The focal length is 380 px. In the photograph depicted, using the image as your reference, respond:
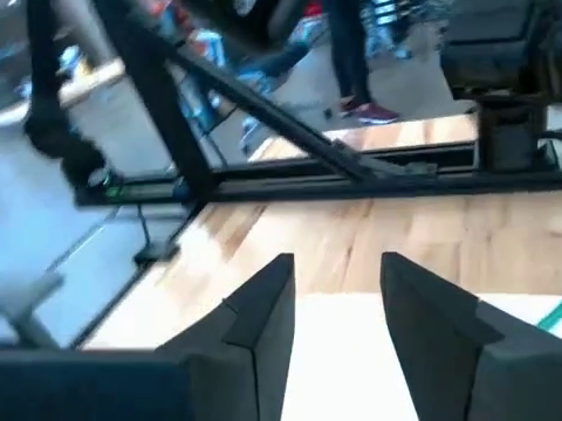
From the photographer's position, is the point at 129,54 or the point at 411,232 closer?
the point at 411,232

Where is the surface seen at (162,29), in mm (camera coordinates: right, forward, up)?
(-121, 393, 185)

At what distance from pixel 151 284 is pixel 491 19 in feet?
1.266

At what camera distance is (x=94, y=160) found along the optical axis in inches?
24.04

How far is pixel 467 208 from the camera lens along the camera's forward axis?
0.341 m

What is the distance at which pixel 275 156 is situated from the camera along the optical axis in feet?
1.794

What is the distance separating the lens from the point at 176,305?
0.362 metres

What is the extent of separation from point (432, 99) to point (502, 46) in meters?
2.297

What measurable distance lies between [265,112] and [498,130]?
222 millimetres

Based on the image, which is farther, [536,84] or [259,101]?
[259,101]

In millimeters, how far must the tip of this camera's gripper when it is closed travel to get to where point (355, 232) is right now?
265

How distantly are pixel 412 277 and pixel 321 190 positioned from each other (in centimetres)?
34.4

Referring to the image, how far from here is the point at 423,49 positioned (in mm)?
2962

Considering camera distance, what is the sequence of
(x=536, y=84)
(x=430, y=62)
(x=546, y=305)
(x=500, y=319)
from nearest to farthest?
(x=500, y=319), (x=546, y=305), (x=536, y=84), (x=430, y=62)

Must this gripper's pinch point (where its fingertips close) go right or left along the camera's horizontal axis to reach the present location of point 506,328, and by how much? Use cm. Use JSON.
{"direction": "right", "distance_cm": 2.2}

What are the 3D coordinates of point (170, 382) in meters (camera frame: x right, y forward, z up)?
(-0.010, 0.034, -0.015)

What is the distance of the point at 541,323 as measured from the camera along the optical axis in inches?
8.48

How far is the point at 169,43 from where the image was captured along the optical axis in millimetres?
397

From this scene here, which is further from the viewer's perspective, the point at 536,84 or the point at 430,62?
the point at 430,62

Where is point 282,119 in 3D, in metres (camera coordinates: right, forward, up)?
(0.003, 0.393, 0.094)

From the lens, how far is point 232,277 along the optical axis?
1.212 feet

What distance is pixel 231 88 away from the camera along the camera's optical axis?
0.402m

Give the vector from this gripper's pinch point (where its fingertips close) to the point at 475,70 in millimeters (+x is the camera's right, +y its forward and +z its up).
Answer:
(134, 175, 126)

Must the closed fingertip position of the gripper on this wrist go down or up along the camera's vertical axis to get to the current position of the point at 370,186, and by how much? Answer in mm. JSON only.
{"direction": "up", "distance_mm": 44}

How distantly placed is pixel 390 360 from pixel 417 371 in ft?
0.560

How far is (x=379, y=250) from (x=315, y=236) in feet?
0.234

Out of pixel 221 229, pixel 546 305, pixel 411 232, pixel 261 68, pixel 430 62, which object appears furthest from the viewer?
pixel 430 62
